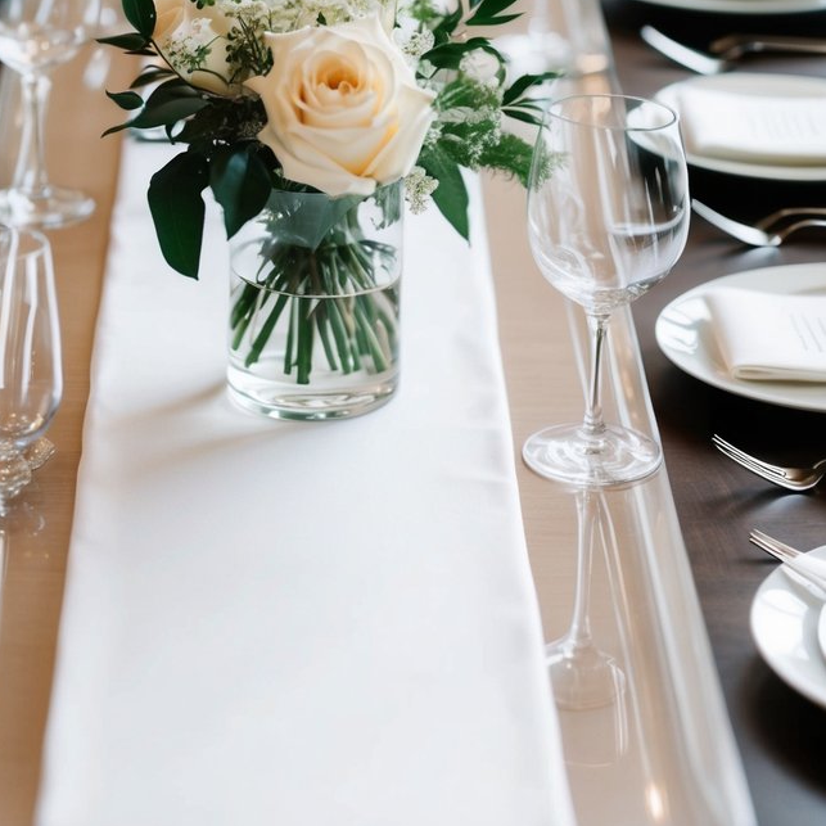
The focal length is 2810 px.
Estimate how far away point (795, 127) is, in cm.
190.5
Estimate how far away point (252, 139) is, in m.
1.535
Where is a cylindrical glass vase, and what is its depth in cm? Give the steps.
Location: (317, 306)
Endpoints: (292, 418), (339, 199)
Apparent size = √((339 - 292)² + (418 - 199)²) = 224 px
Real size ≈ 12.6 cm
Distance from the camera = focal length × real size / apparent size = 2810 × 12.6 / 224 = 158.1 cm
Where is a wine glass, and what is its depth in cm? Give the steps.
Location: (605, 252)
Endpoints: (588, 487), (614, 96)
Apparent size = √((614 - 588)² + (487 - 96)²) = 392 px
Real size ≈ 21.3 cm
Distance from the camera = focal length × real size / apparent size = 2810 × 21.3 / 392 = 152.7 cm
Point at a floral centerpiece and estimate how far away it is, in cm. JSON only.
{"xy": [316, 138], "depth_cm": 147.6}
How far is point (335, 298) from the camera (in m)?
1.575
